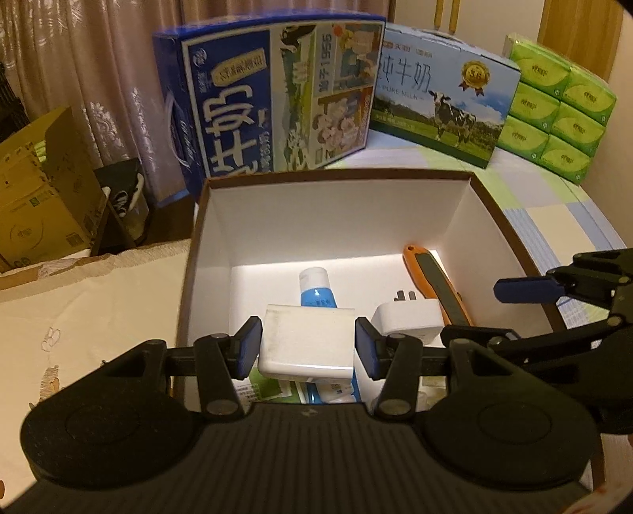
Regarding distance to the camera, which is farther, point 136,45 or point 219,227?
point 136,45

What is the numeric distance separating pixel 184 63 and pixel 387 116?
0.383 meters

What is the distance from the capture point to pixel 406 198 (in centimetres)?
26.1

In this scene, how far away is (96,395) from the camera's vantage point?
0.174ft

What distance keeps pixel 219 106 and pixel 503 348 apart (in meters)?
0.288

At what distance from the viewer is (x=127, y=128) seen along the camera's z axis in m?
1.129

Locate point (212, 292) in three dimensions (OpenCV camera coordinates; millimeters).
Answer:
(-74, 32, 216)

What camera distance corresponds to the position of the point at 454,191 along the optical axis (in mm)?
258

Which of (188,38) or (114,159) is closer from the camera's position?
(188,38)

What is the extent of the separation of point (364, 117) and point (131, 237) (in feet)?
3.852

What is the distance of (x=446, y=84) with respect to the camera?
0.381 m

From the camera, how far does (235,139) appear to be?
0.287m

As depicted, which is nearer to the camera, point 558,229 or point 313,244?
point 313,244

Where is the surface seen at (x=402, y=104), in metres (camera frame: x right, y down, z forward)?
(0.160, -0.252, 0.447)

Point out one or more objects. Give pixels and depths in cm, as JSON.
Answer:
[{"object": "open box", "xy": [336, 176], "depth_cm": 23.8}, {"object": "white block", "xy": [307, 340], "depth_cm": 14.4}]

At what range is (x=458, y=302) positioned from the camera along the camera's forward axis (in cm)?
26.7

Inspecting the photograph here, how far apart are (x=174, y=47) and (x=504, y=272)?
0.334m

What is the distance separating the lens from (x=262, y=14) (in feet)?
0.760
